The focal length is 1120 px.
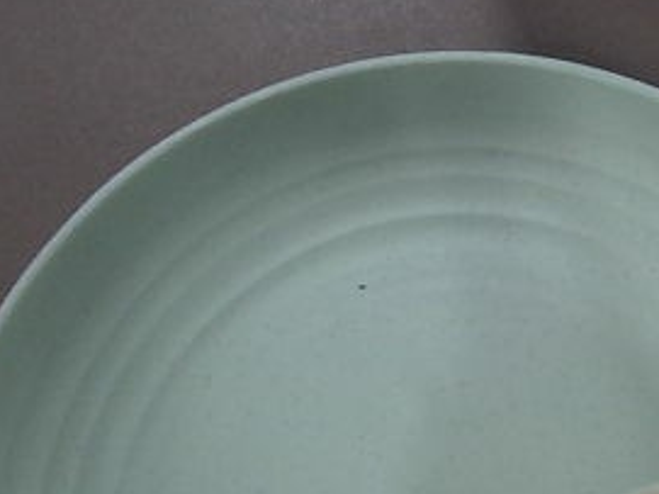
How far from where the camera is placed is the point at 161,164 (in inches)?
10.06

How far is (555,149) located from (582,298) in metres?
0.036

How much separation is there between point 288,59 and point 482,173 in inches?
2.31

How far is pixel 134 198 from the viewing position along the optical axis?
0.256 m

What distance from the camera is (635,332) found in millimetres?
260

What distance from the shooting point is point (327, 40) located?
28.8 cm

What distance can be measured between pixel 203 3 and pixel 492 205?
0.295ft

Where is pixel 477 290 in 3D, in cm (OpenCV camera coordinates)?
(3.5, 1.0, 26.7)

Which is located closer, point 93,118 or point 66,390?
point 66,390

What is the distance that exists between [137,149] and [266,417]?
7.4cm

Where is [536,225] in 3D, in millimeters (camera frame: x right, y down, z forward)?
(49, -5, 266)

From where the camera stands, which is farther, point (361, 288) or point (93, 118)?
point (93, 118)

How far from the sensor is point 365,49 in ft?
0.940

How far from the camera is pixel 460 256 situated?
26.8cm

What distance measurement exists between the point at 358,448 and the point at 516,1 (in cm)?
11.9

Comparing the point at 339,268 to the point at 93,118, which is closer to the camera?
the point at 339,268

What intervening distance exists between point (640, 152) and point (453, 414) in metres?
0.076

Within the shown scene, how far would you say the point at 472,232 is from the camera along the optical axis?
26.8 cm

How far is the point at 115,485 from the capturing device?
26.2 cm

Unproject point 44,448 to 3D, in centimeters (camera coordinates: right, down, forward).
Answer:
(-6.3, 4.5, 25.8)

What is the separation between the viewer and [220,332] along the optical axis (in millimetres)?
267
